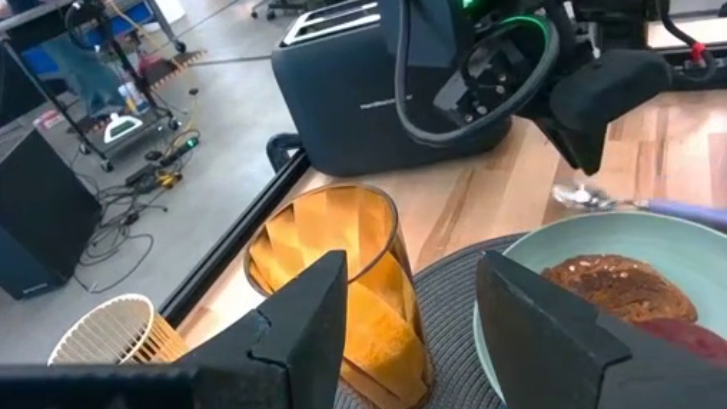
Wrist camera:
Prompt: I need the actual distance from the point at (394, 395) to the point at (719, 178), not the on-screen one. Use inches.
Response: 13.4 inches

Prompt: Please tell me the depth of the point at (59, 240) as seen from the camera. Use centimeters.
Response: 225.7 centimeters

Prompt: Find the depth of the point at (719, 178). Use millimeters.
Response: 397 millimeters

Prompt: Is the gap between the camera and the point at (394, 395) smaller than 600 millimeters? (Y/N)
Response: Y

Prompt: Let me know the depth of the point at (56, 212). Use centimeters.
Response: 230.6 centimeters

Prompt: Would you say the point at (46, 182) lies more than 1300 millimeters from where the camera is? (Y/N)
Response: Y

